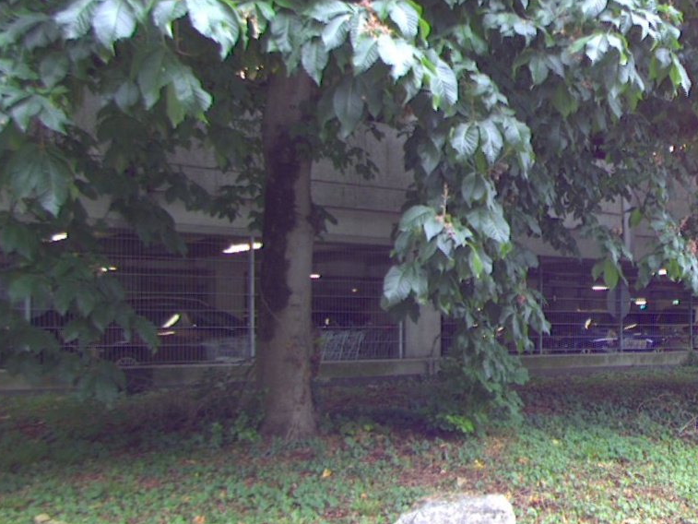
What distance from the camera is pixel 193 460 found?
651 cm

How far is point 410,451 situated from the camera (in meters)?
7.06

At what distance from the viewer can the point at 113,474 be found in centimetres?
616

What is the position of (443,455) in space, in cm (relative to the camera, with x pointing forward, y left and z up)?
(698, -73, -143)

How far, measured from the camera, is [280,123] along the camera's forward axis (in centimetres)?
722

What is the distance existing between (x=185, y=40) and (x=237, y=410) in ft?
16.0

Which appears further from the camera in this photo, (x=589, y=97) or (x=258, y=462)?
(x=258, y=462)

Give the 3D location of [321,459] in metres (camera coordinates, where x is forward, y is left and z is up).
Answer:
(6.63, 0.18, -1.36)

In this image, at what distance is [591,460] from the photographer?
278 inches

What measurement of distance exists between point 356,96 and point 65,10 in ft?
3.21

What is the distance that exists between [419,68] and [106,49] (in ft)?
3.84

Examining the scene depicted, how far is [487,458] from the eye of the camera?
7.00 metres

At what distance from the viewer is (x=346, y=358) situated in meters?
12.5

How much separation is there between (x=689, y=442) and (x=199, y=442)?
4425mm

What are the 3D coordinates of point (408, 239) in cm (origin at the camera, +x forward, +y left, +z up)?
(384, -26, 9)

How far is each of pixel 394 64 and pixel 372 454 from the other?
4267 millimetres

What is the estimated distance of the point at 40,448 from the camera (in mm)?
6759

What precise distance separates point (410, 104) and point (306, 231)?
3.91 meters

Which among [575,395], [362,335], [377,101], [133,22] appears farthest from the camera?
[362,335]

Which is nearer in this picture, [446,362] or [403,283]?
[403,283]

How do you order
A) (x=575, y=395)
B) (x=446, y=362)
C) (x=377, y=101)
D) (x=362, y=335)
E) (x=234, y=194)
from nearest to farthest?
(x=377, y=101) → (x=446, y=362) → (x=234, y=194) → (x=575, y=395) → (x=362, y=335)

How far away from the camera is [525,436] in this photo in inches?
305
